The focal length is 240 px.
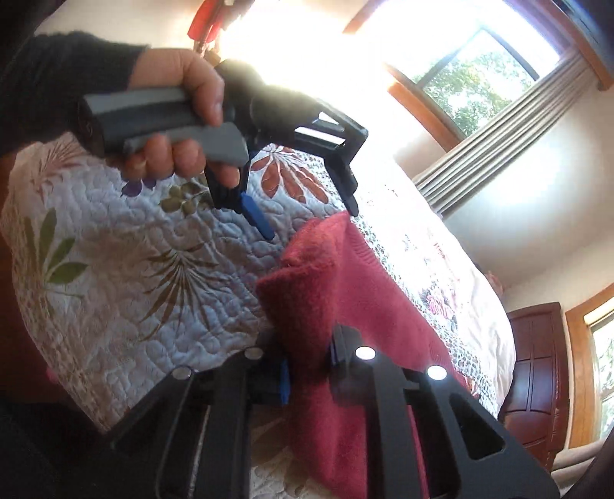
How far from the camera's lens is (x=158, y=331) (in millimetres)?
192

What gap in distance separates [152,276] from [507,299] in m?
2.288

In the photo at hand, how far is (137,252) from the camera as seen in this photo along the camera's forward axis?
21.0 centimetres

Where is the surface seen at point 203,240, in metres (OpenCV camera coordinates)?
(-0.123, -0.013, 0.256)

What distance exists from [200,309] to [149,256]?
8.2cm

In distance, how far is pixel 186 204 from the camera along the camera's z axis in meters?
0.258

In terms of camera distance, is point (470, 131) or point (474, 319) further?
point (470, 131)

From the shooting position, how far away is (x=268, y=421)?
0.588 ft

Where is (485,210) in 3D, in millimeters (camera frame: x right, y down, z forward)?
(1362, -319, 1423)

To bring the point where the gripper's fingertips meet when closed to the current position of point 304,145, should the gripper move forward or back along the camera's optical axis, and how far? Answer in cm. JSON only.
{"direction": "forward", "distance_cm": 5.4}

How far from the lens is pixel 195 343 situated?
209mm

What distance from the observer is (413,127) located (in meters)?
1.561

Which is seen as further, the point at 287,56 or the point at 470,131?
the point at 287,56

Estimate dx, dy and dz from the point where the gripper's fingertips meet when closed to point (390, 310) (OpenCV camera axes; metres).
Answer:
(0.110, 0.043, 0.172)

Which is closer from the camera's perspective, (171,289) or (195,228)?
(171,289)

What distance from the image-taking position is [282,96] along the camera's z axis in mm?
155

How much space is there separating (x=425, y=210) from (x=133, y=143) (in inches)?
48.05

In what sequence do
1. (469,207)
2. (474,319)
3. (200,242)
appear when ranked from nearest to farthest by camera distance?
(200,242), (474,319), (469,207)

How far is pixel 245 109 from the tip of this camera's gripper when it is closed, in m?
0.157

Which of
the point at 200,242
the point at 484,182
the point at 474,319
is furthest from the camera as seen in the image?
the point at 484,182

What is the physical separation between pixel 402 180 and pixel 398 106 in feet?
2.991

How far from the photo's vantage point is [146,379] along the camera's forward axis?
16.5 cm

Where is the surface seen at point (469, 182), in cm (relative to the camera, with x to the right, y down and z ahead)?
(117.0, -50.3, 137.4)

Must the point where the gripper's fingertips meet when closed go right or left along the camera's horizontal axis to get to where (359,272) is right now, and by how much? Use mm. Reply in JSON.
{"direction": "right", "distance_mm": 68}

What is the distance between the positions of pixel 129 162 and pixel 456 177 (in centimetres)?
184.0

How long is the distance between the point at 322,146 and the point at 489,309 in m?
1.225

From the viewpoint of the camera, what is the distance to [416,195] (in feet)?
3.667
